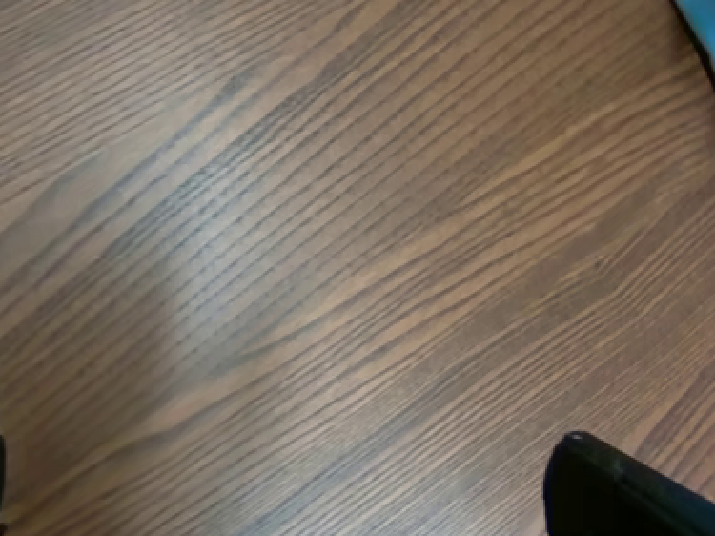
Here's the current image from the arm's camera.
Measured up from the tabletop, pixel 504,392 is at 0.000 m.
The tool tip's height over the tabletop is 0.214 m.
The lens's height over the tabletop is 0.310 m.
